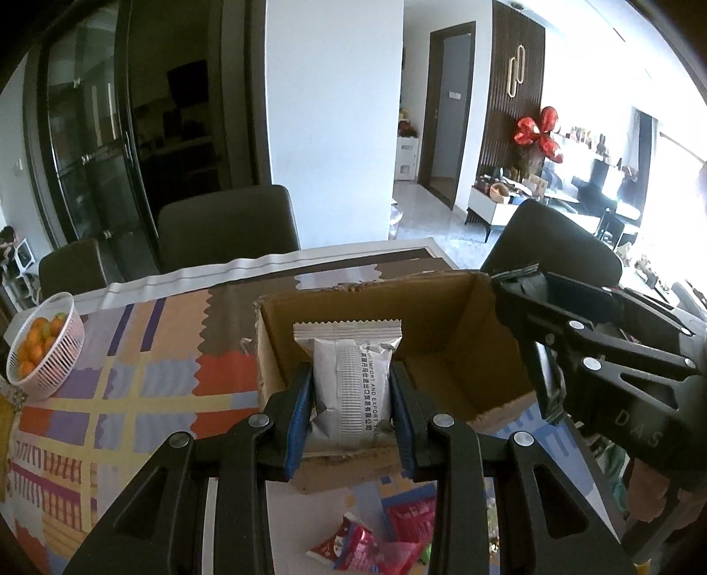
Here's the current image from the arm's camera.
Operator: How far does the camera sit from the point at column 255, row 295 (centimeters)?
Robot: approx. 46.4 centimeters
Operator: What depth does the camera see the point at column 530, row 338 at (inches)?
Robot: approx. 4.1 inches
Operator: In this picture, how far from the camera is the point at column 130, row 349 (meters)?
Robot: approx. 0.351 meters
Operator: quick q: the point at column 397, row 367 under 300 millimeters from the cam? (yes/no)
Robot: yes
